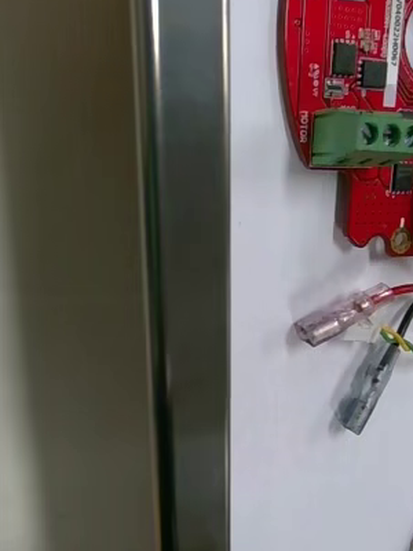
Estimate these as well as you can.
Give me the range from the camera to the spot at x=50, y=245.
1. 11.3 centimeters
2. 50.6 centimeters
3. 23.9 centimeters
1. 11.3 centimeters

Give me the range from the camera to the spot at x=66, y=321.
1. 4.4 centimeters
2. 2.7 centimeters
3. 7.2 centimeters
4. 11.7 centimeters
4. 11.7 centimeters

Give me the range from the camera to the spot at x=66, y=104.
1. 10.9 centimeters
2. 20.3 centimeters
1. 10.9 centimeters

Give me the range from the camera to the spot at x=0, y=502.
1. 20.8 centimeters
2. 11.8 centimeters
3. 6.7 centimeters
2. 11.8 centimeters

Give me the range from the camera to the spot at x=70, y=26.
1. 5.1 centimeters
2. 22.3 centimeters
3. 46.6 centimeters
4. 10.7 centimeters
4. 10.7 centimeters

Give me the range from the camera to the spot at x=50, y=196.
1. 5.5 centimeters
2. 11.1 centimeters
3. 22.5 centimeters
2. 11.1 centimeters

